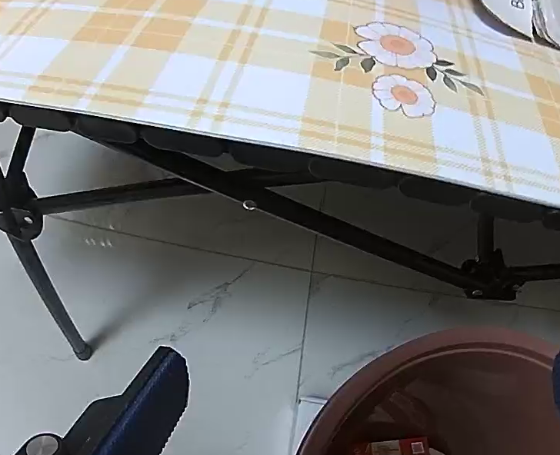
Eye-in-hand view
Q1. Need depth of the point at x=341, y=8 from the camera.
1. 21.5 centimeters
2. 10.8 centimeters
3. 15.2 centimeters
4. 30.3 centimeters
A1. 1.

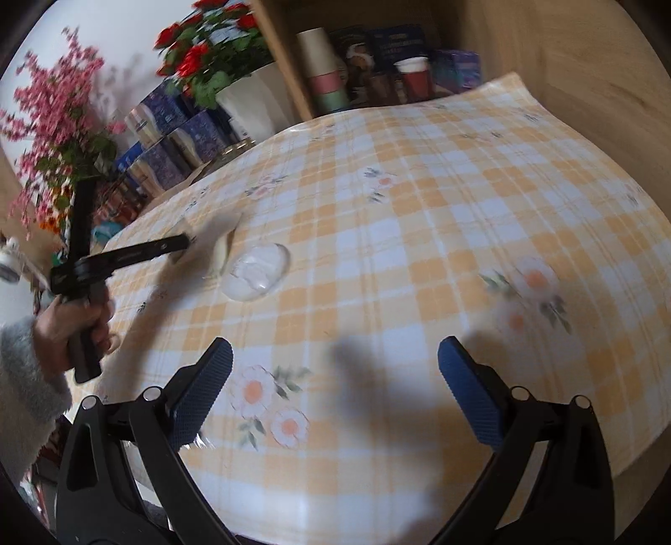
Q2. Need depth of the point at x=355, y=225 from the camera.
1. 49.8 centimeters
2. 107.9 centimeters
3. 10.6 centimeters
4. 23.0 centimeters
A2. 4.

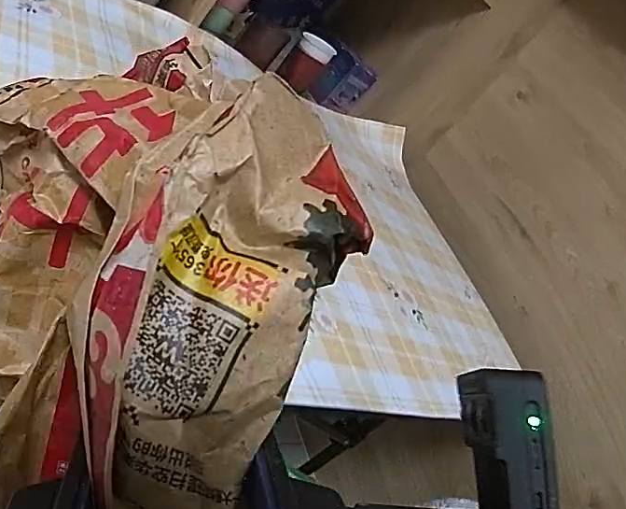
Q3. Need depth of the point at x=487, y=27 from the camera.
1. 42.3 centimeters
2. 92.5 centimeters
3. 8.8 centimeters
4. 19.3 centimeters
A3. 2.

